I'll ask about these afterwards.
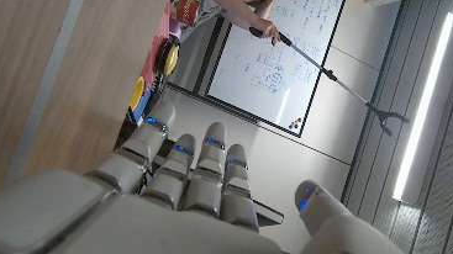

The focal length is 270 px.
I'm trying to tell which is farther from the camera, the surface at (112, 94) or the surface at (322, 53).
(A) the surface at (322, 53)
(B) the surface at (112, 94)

A

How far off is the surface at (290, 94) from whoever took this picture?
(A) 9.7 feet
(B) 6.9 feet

B

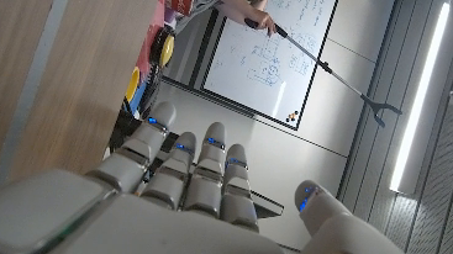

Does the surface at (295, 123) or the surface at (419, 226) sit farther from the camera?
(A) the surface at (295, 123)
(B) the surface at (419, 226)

A

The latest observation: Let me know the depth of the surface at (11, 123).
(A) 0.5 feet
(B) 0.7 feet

B

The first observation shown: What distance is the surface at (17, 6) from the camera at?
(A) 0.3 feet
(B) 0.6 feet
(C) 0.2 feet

B

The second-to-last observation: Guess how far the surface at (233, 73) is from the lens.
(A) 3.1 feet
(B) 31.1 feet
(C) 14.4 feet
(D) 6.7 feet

D

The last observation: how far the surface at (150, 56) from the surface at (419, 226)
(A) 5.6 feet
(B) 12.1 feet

A

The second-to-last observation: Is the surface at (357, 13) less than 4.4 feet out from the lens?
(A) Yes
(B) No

B

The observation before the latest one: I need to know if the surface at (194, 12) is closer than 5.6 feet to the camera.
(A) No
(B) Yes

B

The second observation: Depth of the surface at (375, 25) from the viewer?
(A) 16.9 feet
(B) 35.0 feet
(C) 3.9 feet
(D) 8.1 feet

D

